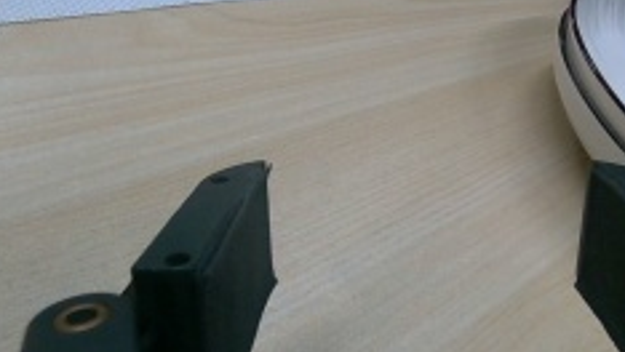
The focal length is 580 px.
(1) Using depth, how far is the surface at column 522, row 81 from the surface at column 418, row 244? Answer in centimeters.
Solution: 11.7 centimeters
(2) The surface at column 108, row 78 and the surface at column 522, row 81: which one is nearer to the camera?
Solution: the surface at column 108, row 78
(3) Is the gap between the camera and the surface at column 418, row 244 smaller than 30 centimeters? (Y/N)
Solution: Y
